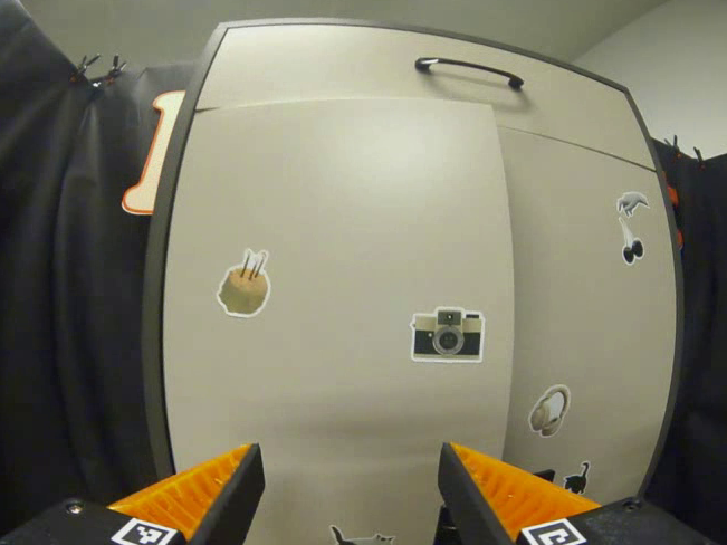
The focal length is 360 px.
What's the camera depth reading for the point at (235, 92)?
About 0.280m.
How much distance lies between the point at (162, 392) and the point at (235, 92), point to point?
About 0.297m.
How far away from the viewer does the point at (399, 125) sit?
About 0.230m.
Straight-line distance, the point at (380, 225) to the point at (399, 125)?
About 0.086m.
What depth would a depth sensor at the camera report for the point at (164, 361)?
About 0.209m.
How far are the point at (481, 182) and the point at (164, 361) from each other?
About 0.253m.
